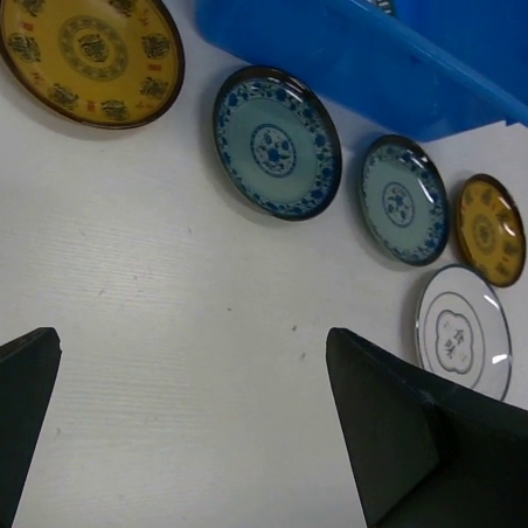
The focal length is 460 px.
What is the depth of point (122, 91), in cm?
36.3
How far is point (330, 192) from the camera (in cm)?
44.7
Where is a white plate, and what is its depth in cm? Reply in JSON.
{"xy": [464, 345], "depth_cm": 54.0}
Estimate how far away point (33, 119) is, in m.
0.33
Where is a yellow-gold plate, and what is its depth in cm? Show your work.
Position in the image: (490, 222)
Edge pixels: (472, 176), (508, 285)
Span in pixels = √((508 − 472)² + (285 − 176)²) = 115 px
Actual span ≈ 14.9 cm
Distance = focal length × actual span / span in pixels = 460 × 14.9 / 115 = 59.6 cm
